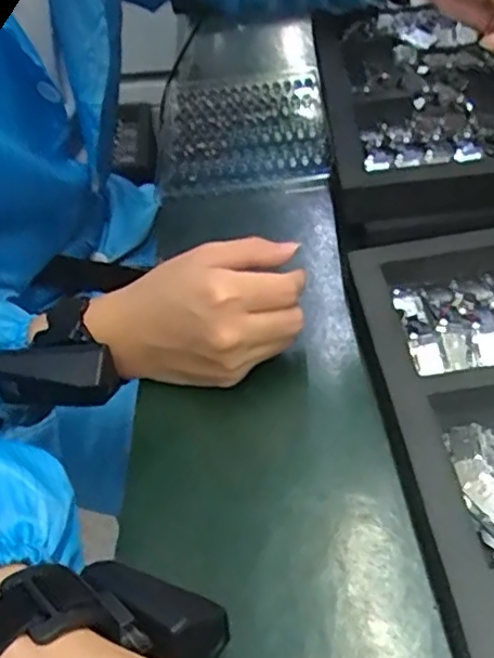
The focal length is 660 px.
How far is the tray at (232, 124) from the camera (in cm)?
65.7
